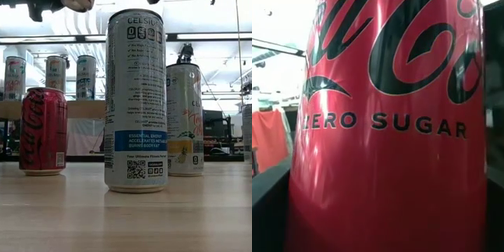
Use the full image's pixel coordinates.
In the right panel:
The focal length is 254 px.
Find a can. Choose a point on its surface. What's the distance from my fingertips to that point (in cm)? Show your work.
Where the fingertips would meet: pixel (378, 166), depth ~ 11.0 cm
Can: pixel (388, 112), depth ~ 6.7 cm
Forward = object depth - fingertip depth = 6.7 - 11.0 = -4.3 cm
Right of the fingertips ~ -0.1 cm
Down from the fingertips ~ -2.1 cm
Distance = sqrt(forward**2 + right**2 + down**2) = sqrt((-4.3)**2 + (-0.1)**2 + (-2.1)**2) = 4.8 cm
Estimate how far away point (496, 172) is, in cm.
8.6
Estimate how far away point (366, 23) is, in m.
0.072
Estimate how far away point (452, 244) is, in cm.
6.4
